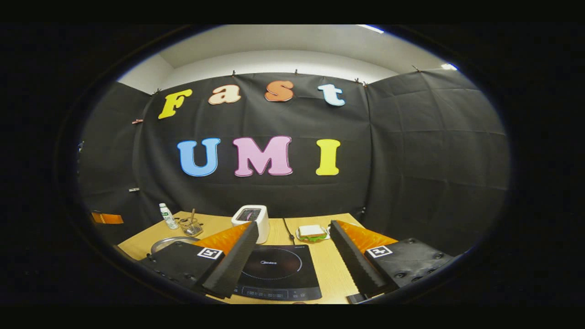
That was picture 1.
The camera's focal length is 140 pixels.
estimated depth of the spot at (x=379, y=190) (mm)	818
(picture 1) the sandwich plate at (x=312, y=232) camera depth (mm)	535
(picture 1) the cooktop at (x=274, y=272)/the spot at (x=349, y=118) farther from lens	spot at (x=349, y=118)
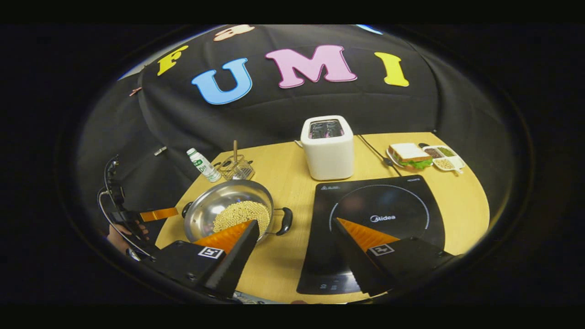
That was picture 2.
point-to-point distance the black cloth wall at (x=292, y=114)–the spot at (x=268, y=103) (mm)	133
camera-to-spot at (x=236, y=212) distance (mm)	336
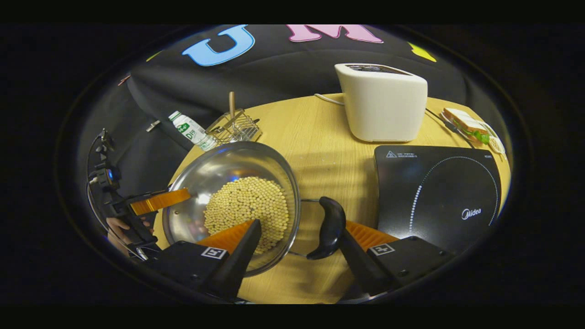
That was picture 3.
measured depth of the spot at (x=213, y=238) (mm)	92
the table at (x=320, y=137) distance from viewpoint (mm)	272
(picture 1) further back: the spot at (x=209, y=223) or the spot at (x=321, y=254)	spot at (x=209, y=223)
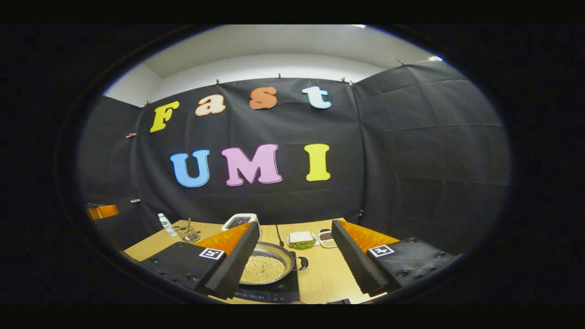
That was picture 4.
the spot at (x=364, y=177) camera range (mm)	904
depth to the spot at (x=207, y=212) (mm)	797
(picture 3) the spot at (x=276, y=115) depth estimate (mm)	397
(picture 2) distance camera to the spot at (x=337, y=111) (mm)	554
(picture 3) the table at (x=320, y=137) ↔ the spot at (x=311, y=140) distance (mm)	20
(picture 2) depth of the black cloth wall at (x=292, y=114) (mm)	600
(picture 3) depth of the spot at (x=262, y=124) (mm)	394
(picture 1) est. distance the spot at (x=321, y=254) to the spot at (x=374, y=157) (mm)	799
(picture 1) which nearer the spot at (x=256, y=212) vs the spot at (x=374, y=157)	spot at (x=256, y=212)
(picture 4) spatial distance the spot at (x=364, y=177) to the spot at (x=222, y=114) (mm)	1107
